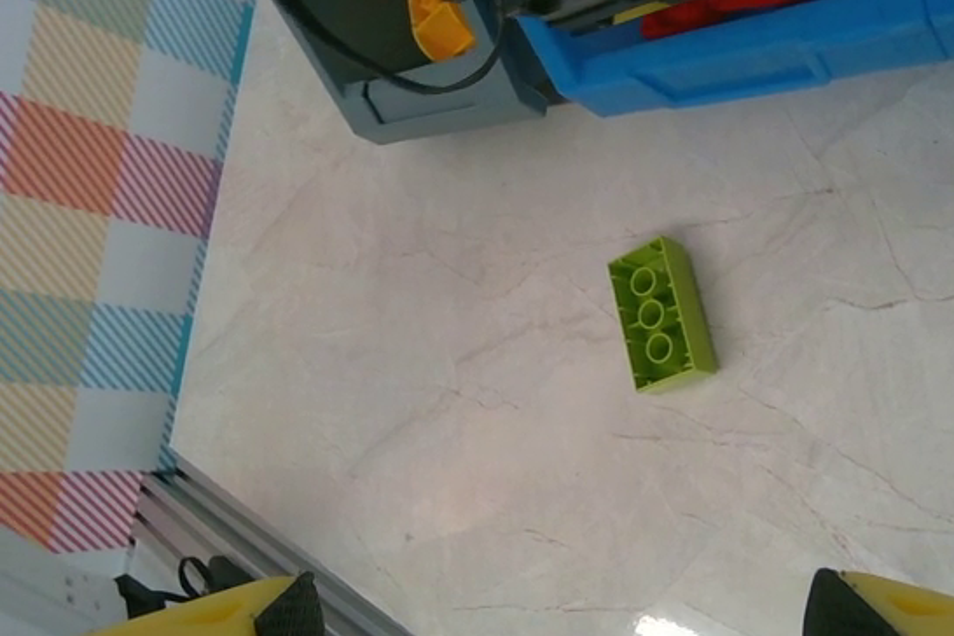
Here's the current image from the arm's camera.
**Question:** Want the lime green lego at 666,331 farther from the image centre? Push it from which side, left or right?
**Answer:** left

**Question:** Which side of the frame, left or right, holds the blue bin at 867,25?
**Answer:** right

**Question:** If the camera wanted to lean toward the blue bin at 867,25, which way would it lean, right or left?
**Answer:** right

